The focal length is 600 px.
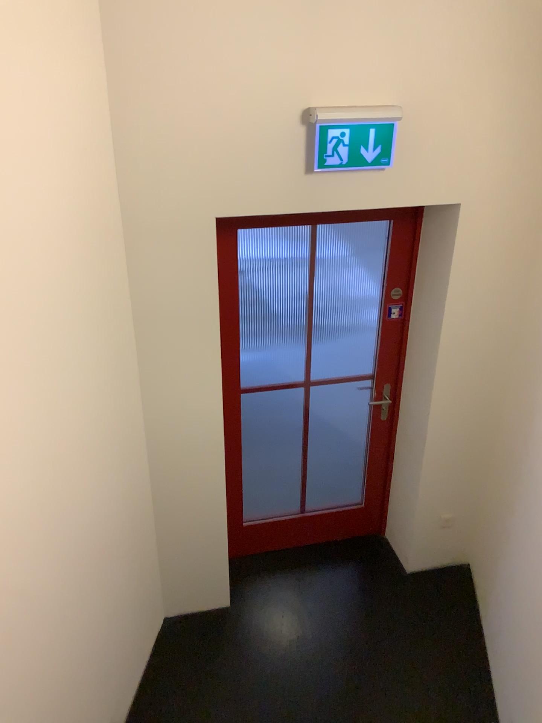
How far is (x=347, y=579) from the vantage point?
3.43m

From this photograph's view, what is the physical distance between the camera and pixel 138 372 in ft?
8.25

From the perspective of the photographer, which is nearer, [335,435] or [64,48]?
[64,48]

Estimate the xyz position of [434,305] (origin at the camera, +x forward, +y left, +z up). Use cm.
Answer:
(285, -78, 23)

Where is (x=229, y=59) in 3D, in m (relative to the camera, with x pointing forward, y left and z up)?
(2.08, 0.14, 1.02)

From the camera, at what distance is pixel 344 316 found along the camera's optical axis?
13.9 feet

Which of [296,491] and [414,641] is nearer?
[414,641]

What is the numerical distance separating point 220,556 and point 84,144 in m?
2.11

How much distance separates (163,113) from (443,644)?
9.13 ft

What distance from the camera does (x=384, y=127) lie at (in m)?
2.27

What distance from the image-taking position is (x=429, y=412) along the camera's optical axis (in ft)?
9.80

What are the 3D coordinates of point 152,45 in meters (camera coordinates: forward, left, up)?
(2.01, 0.39, 1.03)

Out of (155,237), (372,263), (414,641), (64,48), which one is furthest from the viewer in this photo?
(372,263)

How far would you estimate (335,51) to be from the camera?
215cm

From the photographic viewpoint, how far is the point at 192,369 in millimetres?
2582

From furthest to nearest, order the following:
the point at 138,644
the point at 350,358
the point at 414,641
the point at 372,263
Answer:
the point at 350,358
the point at 372,263
the point at 414,641
the point at 138,644

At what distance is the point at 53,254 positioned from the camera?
173cm

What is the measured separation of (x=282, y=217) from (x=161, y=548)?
169 centimetres

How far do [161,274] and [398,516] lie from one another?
1980 millimetres

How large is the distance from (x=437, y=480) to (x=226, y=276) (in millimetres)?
1620

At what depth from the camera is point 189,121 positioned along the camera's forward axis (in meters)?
2.14

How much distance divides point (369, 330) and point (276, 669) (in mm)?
2148

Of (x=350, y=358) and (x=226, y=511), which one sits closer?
(x=226, y=511)
